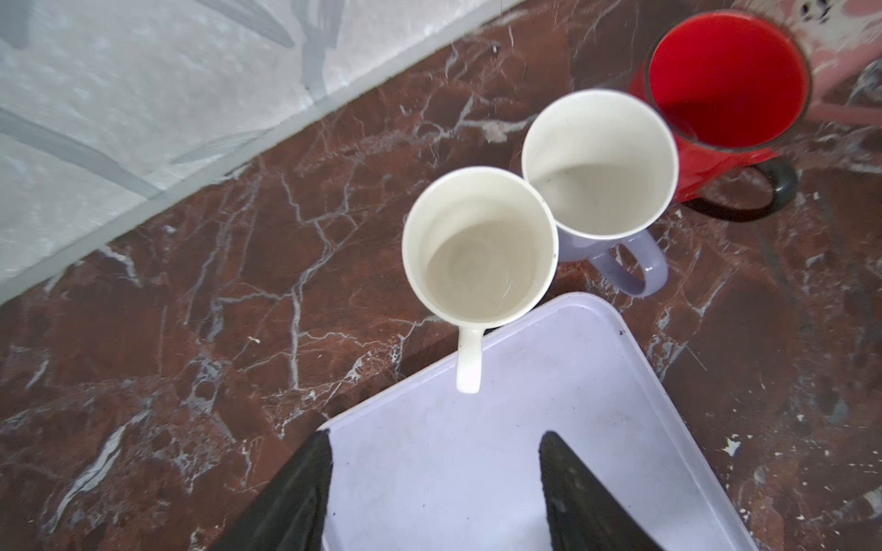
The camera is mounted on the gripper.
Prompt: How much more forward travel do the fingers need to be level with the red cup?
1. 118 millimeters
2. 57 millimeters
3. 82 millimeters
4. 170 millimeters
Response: 4. 170 millimeters

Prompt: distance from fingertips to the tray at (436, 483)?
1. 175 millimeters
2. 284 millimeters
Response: 1. 175 millimeters

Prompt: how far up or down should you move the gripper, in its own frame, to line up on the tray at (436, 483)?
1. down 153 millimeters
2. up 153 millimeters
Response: 1. down 153 millimeters

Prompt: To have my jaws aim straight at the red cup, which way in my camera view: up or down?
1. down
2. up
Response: 2. up

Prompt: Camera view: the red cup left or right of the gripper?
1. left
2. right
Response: 2. right

